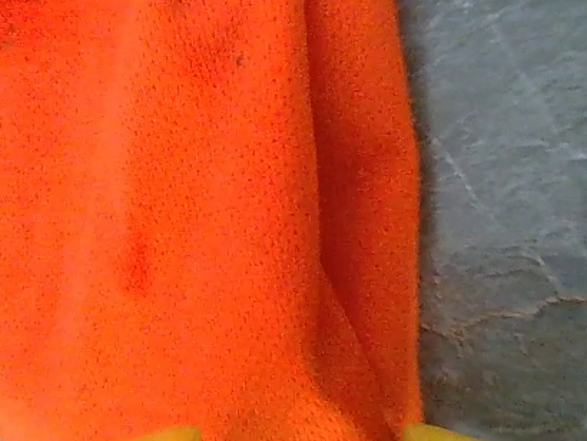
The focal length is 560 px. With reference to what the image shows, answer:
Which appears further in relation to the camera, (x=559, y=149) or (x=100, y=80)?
(x=100, y=80)

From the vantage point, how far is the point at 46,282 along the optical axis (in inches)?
5.71

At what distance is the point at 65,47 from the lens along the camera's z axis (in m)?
0.137

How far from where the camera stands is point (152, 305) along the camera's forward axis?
0.121 meters

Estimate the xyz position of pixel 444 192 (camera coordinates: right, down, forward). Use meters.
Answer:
(0.026, -0.005, 0.097)

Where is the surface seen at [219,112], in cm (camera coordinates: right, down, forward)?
(-1.4, -2.0, 10.5)

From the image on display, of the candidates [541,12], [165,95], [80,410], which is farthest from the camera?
[80,410]

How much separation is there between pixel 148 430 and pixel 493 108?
0.100 metres

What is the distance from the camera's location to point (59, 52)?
0.139m

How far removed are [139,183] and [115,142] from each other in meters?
0.011

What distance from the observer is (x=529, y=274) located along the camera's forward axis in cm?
9.1

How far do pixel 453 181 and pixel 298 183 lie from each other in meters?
0.027

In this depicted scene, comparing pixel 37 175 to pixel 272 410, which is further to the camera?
pixel 37 175

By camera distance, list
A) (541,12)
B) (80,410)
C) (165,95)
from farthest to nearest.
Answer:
(80,410), (165,95), (541,12)

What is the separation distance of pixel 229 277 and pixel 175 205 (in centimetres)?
2.0

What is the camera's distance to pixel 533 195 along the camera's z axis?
89mm

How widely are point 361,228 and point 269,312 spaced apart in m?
0.023

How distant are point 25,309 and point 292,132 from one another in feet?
0.314

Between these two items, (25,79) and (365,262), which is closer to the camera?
(365,262)

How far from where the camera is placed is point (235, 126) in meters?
0.103

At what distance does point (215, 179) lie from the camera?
10.7 cm

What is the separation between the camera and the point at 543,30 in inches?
3.38

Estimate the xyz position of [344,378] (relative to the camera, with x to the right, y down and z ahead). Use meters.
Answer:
(0.009, 0.029, 0.100)
